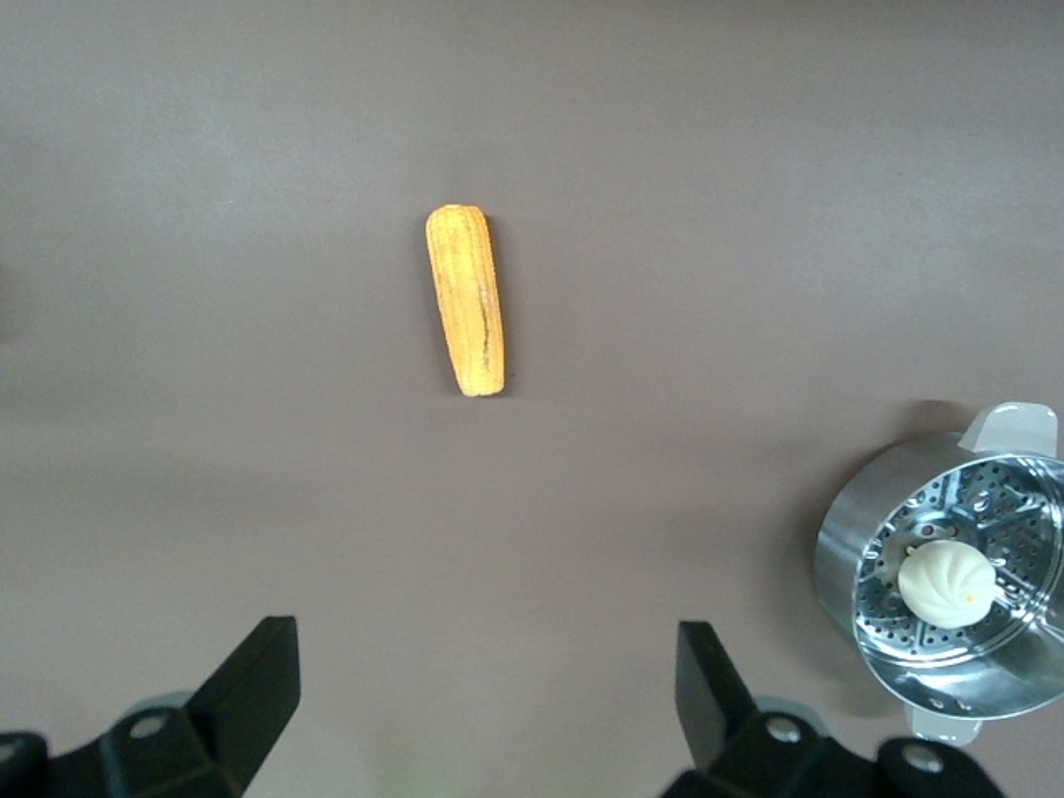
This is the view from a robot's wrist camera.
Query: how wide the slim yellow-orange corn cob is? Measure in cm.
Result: 5.1 cm.
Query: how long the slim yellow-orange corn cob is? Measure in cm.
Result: 15.4 cm.
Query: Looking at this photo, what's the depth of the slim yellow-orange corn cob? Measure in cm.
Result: 51.0 cm.
